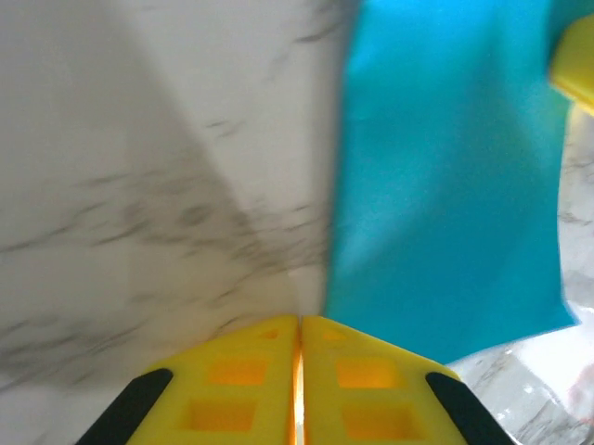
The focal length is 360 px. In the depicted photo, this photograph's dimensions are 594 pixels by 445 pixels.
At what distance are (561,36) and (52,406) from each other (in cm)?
15.6

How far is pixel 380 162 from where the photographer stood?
0.087m

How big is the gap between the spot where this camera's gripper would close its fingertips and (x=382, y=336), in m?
0.031

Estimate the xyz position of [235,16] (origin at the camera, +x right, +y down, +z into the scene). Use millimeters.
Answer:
(-10, -34, 60)

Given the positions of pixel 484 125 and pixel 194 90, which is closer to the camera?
pixel 194 90

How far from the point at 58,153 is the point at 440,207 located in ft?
0.305

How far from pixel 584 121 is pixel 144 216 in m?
0.150

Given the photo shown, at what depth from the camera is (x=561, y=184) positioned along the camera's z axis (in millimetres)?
137

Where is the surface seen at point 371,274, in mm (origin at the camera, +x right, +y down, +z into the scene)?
(21, 15, 99)

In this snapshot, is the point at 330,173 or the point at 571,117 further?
the point at 571,117

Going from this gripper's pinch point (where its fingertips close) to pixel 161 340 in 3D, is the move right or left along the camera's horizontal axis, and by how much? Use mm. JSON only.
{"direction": "left", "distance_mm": 28}

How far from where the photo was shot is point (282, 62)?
0.067 metres

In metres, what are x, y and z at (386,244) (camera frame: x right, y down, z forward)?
(0.024, 0.006, 0.098)

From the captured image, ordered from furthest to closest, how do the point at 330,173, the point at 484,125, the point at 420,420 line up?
the point at 484,125, the point at 330,173, the point at 420,420

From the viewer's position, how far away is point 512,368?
0.575 feet

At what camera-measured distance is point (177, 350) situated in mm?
77

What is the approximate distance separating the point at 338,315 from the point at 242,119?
5.8 centimetres

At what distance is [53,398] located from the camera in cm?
6.7

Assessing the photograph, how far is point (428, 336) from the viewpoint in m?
0.125

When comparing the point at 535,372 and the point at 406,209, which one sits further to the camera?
the point at 535,372

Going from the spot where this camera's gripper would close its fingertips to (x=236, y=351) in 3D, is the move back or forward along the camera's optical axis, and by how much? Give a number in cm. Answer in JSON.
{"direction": "back", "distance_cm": 2.5}

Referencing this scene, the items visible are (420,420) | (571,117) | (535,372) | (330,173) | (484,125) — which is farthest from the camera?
(535,372)

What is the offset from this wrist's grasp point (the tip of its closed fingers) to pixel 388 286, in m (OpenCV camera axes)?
(0.026, -0.011, 0.010)

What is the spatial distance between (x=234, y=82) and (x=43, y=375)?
6.2 cm

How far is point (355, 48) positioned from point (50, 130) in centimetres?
5.7

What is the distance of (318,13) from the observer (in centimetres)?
6.7

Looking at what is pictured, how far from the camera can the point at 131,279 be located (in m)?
0.066
